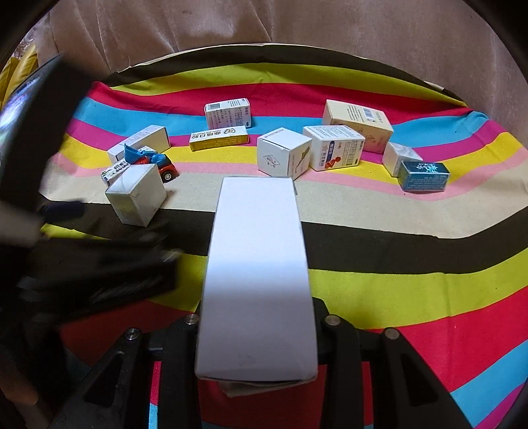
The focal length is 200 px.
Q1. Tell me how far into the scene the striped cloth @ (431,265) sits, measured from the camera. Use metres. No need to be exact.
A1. 0.13 m

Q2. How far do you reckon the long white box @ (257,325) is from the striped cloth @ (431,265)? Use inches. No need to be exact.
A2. 7 in

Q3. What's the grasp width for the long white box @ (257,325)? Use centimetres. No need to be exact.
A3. 4 cm

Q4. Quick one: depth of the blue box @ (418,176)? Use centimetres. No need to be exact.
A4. 18 cm

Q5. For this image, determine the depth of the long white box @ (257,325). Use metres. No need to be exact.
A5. 0.06 m

